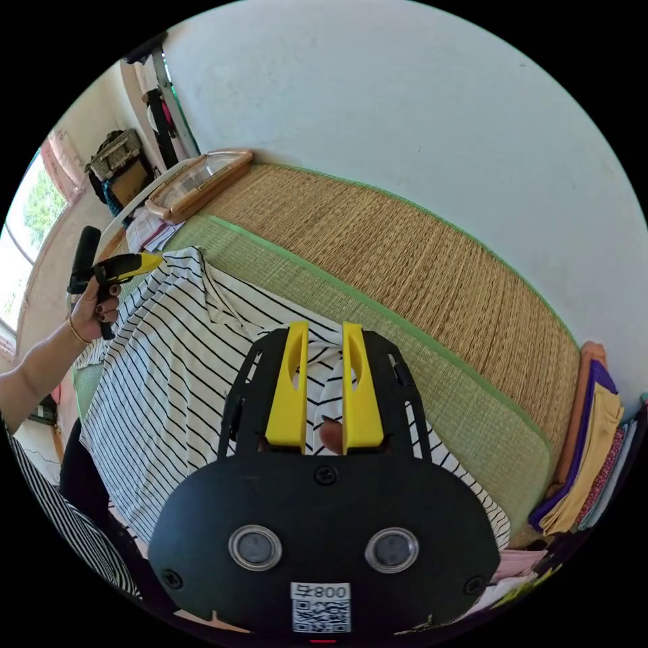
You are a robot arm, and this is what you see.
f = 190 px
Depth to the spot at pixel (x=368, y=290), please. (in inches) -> 10.5 in.
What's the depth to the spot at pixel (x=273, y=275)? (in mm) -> 285 mm.
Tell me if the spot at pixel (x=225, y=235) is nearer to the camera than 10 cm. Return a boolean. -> False
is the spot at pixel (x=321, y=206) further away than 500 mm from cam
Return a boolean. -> False
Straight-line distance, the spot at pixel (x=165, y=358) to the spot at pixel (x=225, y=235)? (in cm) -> 26.5 cm.
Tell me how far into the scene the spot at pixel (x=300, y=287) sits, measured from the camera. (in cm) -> 27.5 cm.
